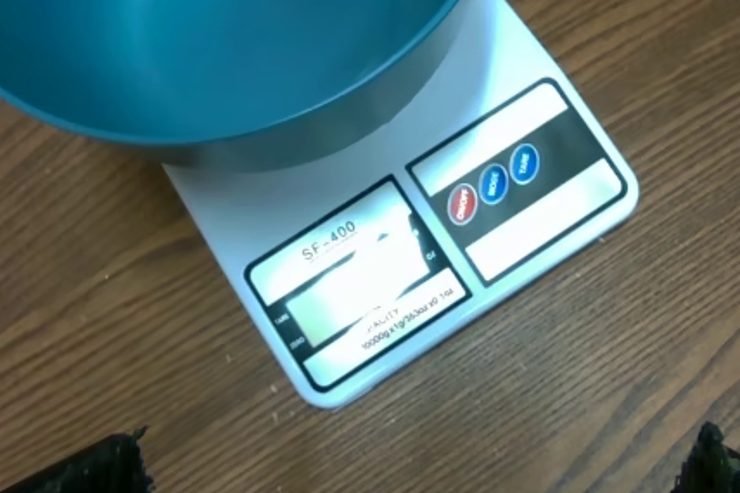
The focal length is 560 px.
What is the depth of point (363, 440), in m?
0.22
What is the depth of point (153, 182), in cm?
24.4
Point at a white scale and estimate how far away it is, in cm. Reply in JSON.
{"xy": [376, 243], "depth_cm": 21.2}
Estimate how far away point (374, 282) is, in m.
0.21
